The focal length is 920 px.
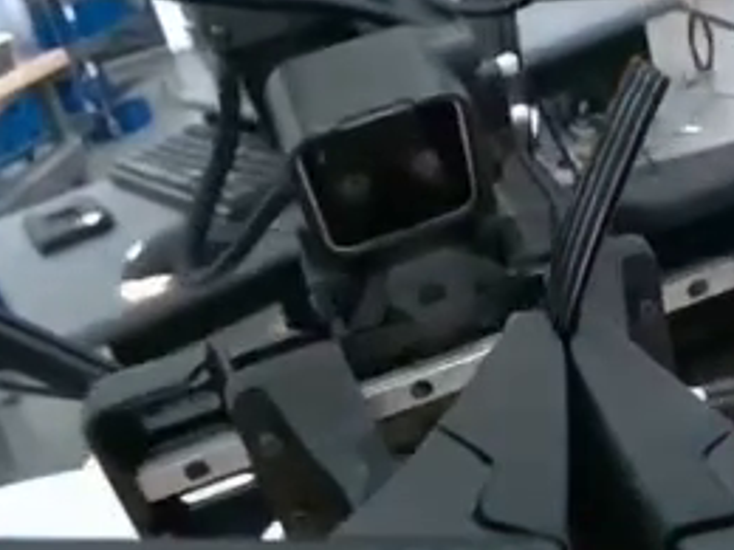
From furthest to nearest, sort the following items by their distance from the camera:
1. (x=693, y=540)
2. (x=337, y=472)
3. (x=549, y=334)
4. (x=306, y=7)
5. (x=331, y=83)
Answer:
(x=306, y=7), (x=331, y=83), (x=337, y=472), (x=549, y=334), (x=693, y=540)

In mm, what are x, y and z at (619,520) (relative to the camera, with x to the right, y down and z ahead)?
(21, 20, 76)

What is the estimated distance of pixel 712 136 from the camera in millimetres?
3414

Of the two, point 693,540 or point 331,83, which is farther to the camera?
point 331,83

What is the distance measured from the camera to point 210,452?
24.1 cm

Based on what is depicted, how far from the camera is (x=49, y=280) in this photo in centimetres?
96.1

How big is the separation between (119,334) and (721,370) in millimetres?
598

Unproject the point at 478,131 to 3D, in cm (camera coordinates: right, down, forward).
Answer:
(2.9, -3.7, 23.1)

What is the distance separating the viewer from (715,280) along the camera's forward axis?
0.796 feet

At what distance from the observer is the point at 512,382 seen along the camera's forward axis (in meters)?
0.085

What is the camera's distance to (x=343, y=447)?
21.2 centimetres

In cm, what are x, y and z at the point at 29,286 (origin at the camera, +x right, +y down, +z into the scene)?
(-33.3, 0.9, 96.3)

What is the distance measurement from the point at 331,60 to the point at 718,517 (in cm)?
19.3

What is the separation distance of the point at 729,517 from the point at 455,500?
0.019 m

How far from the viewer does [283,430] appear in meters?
0.219

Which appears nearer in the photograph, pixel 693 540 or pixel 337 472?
pixel 693 540

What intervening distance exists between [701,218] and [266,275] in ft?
2.062

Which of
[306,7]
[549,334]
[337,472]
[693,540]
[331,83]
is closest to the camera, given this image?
[693,540]

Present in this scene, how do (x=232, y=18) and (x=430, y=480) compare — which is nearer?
(x=430, y=480)

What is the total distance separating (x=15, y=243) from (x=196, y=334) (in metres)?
0.438

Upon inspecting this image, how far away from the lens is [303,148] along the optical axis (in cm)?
22.2

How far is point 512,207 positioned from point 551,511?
0.188 meters

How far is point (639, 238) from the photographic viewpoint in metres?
0.225
